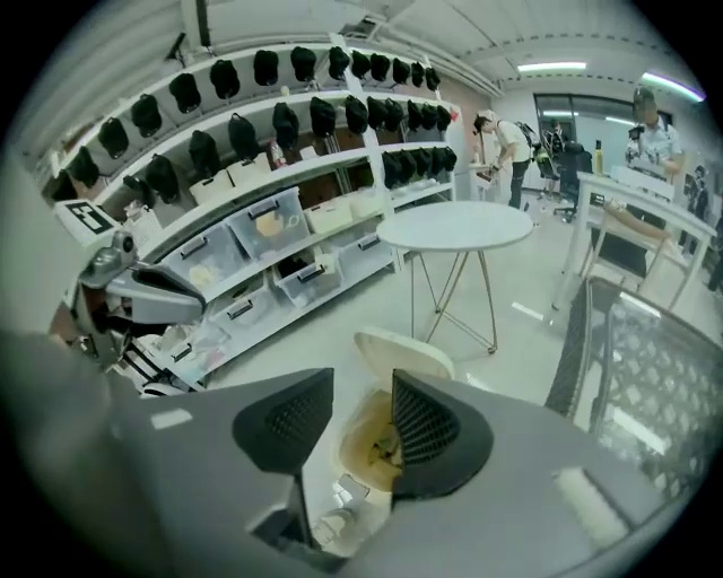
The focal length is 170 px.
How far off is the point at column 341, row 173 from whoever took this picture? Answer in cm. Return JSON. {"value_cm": 145.0}
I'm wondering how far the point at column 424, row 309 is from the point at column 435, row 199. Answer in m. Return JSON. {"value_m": 1.450}
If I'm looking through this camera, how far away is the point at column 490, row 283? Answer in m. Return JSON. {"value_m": 1.078}
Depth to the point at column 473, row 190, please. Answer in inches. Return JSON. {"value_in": 77.8}
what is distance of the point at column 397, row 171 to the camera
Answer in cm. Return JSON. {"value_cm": 104.9}
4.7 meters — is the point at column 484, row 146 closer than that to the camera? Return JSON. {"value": true}
